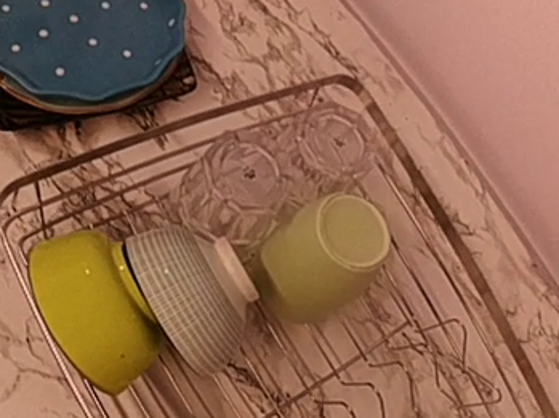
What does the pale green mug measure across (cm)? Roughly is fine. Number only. 7
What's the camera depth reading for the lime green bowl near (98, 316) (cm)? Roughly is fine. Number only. 30
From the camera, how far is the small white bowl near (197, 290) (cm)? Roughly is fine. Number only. 33
